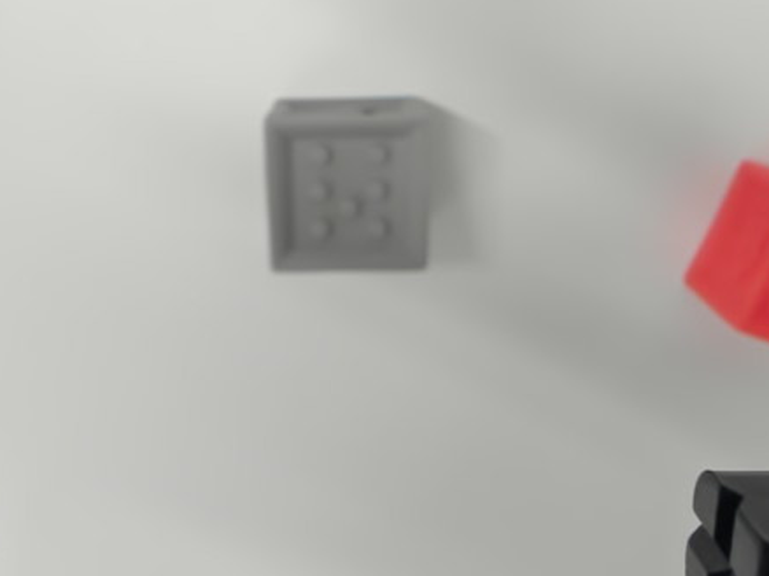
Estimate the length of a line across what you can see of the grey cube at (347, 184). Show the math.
Real size ≈ 5.3 cm
Opposite edges: (268, 184), (426, 184)
Size in pixels = 426 - 268 = 158 px
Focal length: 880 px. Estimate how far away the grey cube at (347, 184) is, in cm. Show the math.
Depth = focal length * real size / size in pixels = 880 * 5.3 / 158 = 29.5 cm
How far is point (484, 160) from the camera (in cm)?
34.8
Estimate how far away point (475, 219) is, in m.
0.355
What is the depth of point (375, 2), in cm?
33.2
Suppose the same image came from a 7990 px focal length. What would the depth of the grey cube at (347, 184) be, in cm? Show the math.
Depth = focal length * real size / size in pixels = 7990 * 5.3 / 158 = 268.0 cm
